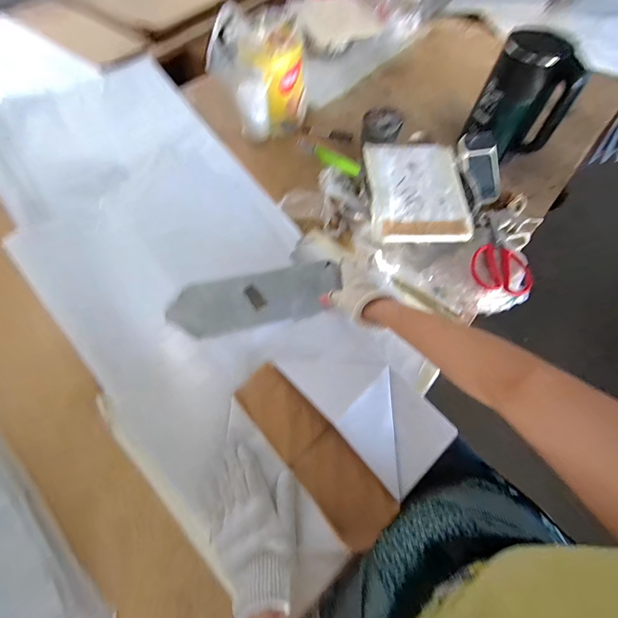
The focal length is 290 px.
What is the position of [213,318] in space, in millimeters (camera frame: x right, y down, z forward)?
(-160, 15, 488)

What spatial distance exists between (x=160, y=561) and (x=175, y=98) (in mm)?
861

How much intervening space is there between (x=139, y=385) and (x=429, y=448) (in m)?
0.44

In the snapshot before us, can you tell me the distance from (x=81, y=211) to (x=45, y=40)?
1.09 meters

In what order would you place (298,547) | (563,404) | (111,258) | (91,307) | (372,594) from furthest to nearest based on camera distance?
(111,258) > (91,307) > (298,547) > (372,594) > (563,404)

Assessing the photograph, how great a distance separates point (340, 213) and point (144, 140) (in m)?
0.45

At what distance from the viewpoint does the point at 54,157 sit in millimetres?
571

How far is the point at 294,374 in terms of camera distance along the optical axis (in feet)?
1.62

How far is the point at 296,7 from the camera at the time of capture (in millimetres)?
916

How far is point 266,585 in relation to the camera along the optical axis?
33.7 cm

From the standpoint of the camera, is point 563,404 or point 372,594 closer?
point 563,404

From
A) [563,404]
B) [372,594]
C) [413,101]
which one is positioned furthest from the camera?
[413,101]

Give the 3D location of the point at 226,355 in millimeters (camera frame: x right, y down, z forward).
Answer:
(-135, 77, 482)

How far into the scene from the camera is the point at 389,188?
1.792 feet

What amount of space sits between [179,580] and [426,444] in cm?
37.4

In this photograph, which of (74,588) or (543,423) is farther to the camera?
(74,588)

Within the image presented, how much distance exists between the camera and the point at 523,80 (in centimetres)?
56.3

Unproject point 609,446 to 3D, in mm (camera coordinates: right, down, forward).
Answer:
(229, 105, 223)

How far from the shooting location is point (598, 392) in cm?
26.2

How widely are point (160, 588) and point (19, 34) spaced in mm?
1732

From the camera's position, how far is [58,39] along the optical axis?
42.12 inches

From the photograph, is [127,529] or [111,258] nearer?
[127,529]

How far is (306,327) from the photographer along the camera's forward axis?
515 millimetres
